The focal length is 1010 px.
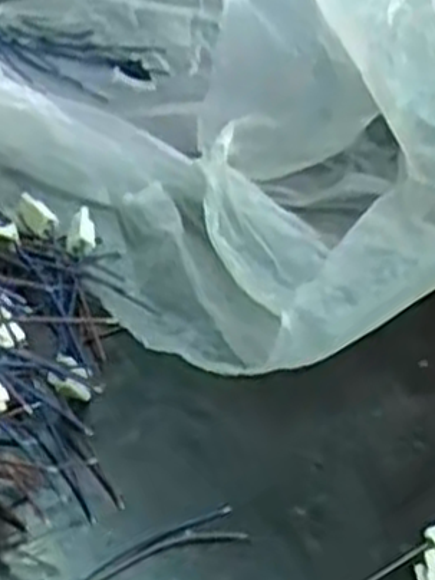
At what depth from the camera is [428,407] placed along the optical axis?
40.8 cm

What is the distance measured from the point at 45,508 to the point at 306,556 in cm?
9.2

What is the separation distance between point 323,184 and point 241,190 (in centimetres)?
6.8

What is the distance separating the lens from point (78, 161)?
0.458 meters

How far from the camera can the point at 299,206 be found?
48.0 cm

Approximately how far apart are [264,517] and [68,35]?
31.8 centimetres

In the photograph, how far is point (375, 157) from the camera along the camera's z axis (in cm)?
51.9

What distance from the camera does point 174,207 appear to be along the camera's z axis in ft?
1.505

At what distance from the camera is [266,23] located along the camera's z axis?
48.4 cm

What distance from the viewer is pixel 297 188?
0.492m

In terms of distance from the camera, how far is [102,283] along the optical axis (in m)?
0.419

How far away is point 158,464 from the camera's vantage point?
36.5cm

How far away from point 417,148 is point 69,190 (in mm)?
154

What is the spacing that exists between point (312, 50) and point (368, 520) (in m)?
0.231

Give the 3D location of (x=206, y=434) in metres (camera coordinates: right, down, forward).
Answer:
(-0.004, 0.054, 0.378)

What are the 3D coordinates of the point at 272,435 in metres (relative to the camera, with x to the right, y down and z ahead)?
(0.020, 0.055, 0.383)

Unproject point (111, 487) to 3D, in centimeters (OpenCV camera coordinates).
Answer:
(-3.7, 7.0, 35.3)

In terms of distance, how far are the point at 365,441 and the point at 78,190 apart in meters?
0.172
